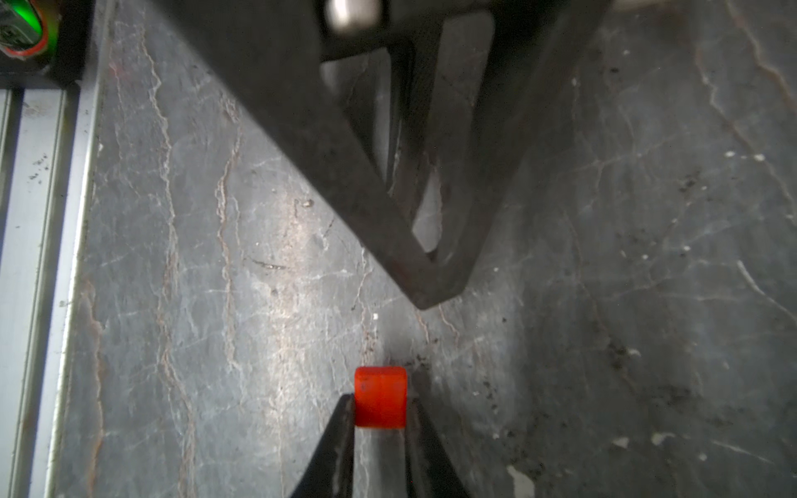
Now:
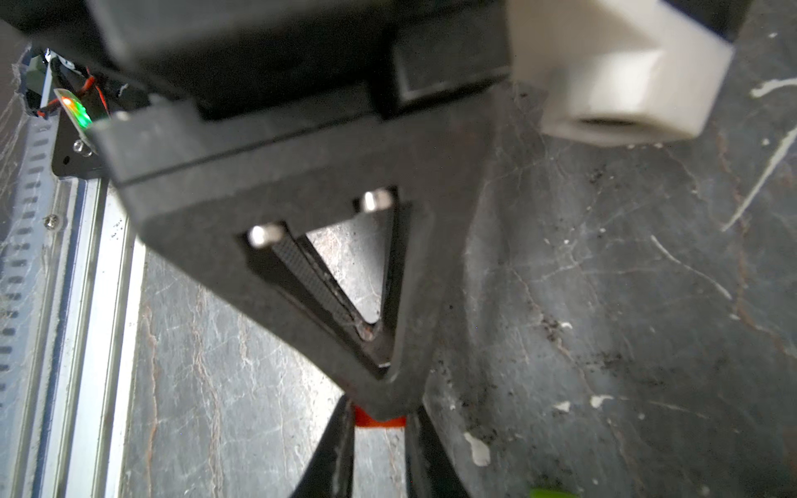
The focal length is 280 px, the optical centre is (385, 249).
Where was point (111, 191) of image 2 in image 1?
[30, 109]
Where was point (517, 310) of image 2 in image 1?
[582, 331]
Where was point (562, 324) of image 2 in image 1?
[630, 351]
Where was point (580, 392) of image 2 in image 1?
[641, 427]
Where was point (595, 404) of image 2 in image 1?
[656, 441]
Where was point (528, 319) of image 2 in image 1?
[592, 342]
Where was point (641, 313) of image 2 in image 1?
[716, 346]
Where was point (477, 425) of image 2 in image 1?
[523, 458]
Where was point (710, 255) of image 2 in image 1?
[796, 289]
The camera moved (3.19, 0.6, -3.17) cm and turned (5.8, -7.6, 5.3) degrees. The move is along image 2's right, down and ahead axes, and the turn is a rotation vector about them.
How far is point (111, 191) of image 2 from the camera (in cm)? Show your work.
Match in image 1: (30, 109)
Lens distortion: small, but non-square pixels can throw off triangulation
Depth ~ 19.5 cm
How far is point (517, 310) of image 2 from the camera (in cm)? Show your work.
Match in image 1: (582, 331)
Lens distortion: small
Corrected for the turn = (582, 331) rotated by (-5.8, 7.6, -5.3) degrees = (662, 351)
Disparity in x = 662 - 517 = 145 px
Pixels from centre = 662 - 385 = 277 px
Depth = (focal length * move right - pixels from centre * move ahead) / disparity = (280 * 3.19 - 277 * (-3.17)) / 145 = (893.2 - (-878.09)) / 145 = 1771.29 / 145 = 12.2 cm
